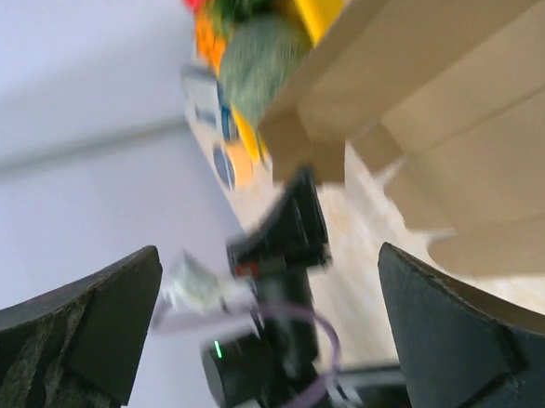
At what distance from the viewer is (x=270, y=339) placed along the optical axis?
0.36 meters

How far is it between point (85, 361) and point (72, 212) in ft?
2.82

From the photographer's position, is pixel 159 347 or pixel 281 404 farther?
pixel 159 347

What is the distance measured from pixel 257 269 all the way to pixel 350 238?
0.21 metres

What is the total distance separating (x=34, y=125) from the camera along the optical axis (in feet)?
2.52

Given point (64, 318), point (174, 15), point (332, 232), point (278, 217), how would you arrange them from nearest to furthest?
point (64, 318) → point (278, 217) → point (332, 232) → point (174, 15)

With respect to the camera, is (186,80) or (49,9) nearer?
(49,9)

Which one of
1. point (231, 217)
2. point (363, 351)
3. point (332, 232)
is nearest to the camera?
point (332, 232)

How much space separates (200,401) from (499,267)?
2.144 ft

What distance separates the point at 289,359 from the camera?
1.173 ft

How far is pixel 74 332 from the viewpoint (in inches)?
3.35

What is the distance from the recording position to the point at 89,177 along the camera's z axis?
89.0 centimetres

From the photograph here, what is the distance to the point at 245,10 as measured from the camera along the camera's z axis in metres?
0.42

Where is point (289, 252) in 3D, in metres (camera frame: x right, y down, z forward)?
(0.017, 0.047, 0.356)

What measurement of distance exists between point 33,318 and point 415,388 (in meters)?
0.11

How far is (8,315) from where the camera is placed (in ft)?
0.26

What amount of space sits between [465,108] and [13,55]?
70.0 centimetres

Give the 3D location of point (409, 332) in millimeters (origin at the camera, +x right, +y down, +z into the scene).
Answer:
(45, 42, 117)

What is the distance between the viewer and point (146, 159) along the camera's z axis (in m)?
0.95

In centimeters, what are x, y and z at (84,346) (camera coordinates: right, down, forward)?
(-4.6, 3.5, 9.0)

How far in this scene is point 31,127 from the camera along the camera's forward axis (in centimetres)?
77.1

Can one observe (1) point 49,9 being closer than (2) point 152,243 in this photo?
Yes

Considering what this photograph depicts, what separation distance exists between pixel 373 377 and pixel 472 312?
0.54 metres
